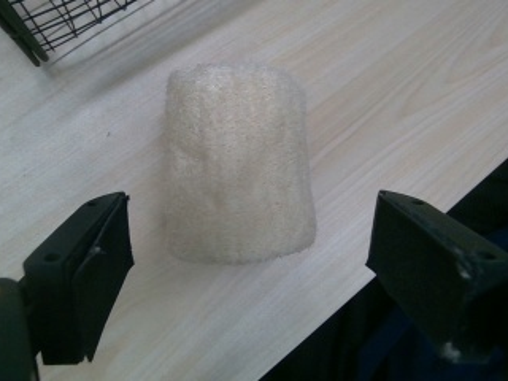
**Question:** With the gripper opened to 3 cm, will the loofah sponge fit between the fingers? Return a boolean.
**Answer:** False

**Question:** Find the distance between the loofah sponge and the camera. Answer in a sentence.
**Answer:** It's about 12.6 cm away.

